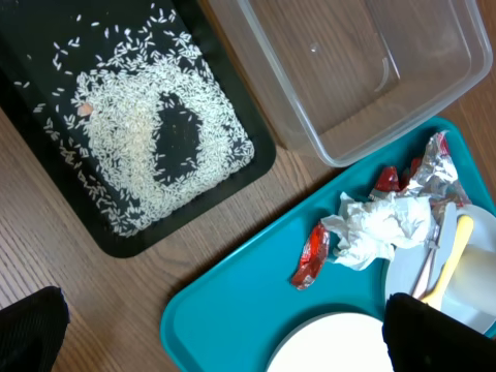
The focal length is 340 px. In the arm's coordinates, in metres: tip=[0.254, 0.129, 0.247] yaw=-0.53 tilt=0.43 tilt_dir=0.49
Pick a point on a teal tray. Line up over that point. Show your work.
Teal tray: pixel (233, 314)
Spot straight below the gripper: (167, 196)
Gap right in the image ≈ 0.069 m
Gap up in the image ≈ -0.132 m
Image right, in the arm's axes = (cos(yaw), sin(yaw)) = (cos(-0.53), sin(-0.53)) = (0.863, -0.506)
Image up, in the arm's axes = (-sin(yaw), cos(yaw)) = (0.506, 0.863)
Move = gap right · image right + gap up · image up = 0.069 · (0.863, -0.506) + (-0.132) · (0.506, 0.863) = (-0.007, -0.149) m
Goal = tip + move = (0.254, 0.129) + (-0.007, -0.149) = (0.247, -0.020) m
Length of the move = √((-0.007)² + (-0.149)²) = 0.149 m
Lined up already (within 0.02 m)? 0.149 ≥ 0.02, so no
